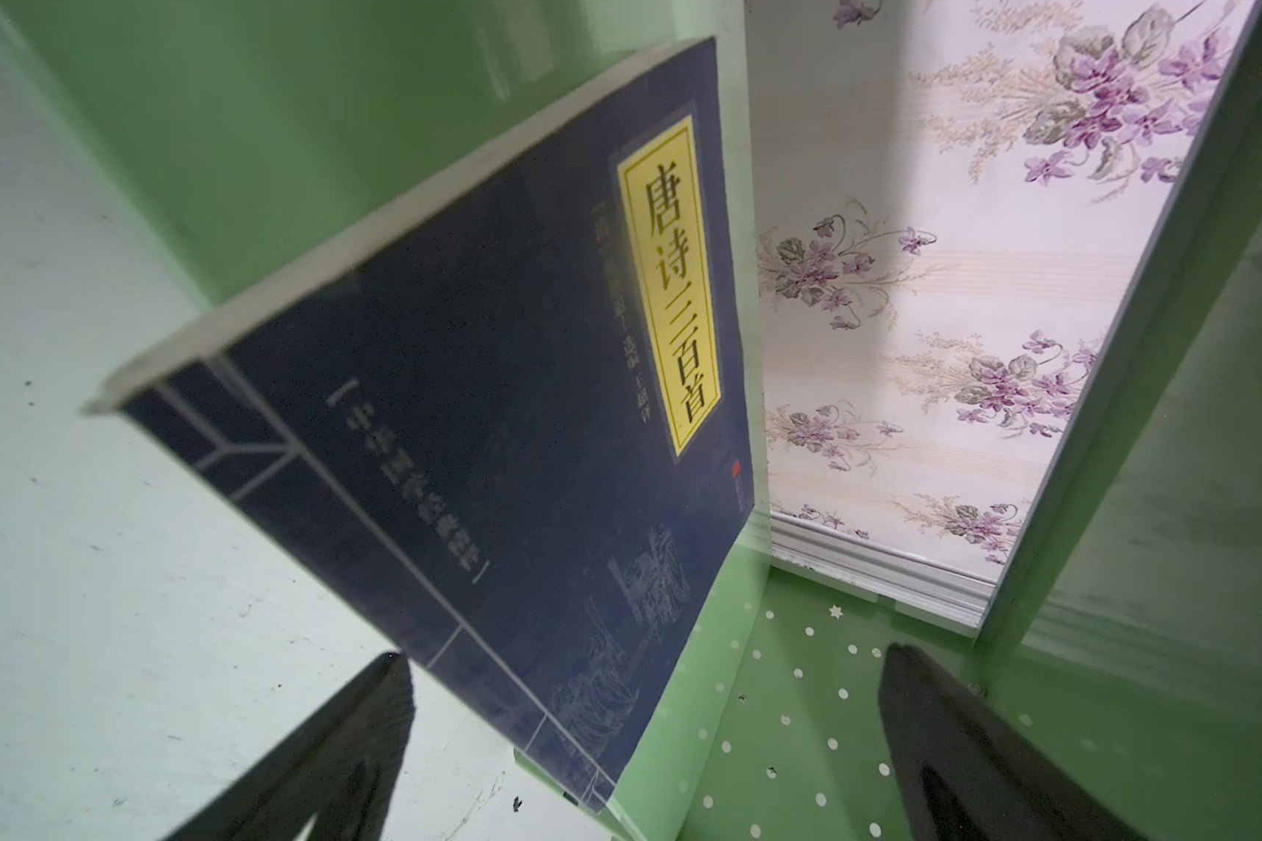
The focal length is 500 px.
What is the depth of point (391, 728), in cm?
8.8
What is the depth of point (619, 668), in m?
0.162
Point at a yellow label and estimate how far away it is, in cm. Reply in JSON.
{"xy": [657, 174], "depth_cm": 12.4}
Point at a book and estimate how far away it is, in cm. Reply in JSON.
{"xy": [461, 405], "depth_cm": 8.9}
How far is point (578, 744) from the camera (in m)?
0.148
